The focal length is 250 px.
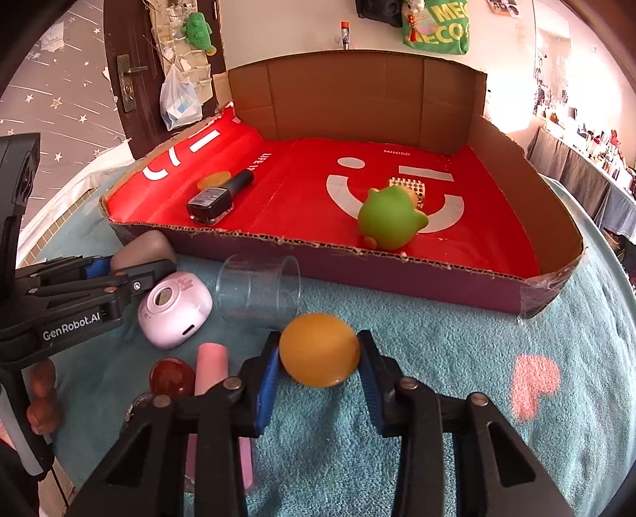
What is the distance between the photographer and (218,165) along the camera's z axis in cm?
26.4

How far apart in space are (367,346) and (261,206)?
15.5 centimetres

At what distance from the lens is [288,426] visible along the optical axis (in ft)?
0.324

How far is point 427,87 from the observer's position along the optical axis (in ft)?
0.703

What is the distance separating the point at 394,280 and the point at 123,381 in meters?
0.179

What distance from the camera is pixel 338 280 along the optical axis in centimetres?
14.5

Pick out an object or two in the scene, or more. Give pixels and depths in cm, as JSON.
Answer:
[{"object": "orange ball", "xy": [320, 350], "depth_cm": 10.5}]

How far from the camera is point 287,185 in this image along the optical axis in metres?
0.229

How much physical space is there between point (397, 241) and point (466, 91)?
0.254 metres

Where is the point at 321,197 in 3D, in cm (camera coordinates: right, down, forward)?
(0.2, -7.1, 21.0)

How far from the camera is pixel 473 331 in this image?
4.76 inches

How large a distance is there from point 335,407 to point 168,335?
0.098m

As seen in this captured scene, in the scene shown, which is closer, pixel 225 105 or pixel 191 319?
pixel 191 319

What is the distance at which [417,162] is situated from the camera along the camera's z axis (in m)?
0.262

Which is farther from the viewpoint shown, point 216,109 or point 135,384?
point 216,109

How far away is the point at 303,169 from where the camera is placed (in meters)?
0.250

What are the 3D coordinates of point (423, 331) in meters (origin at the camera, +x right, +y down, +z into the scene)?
(0.058, 0.031, 0.126)

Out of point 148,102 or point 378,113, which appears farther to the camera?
point 148,102
